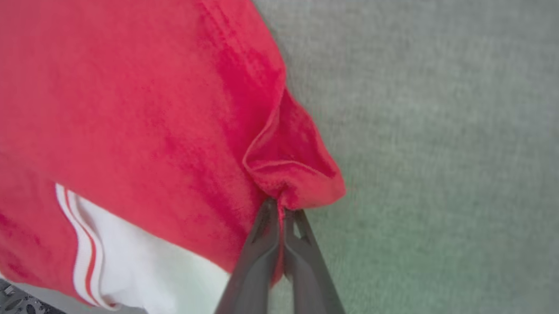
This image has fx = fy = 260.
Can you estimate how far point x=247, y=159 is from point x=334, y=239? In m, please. 0.054 m
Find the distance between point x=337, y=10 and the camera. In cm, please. 10.3 cm
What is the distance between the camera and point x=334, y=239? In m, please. 0.117 m
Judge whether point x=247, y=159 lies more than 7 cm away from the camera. yes
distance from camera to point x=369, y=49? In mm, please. 103 mm
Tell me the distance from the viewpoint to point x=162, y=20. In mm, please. 113 mm
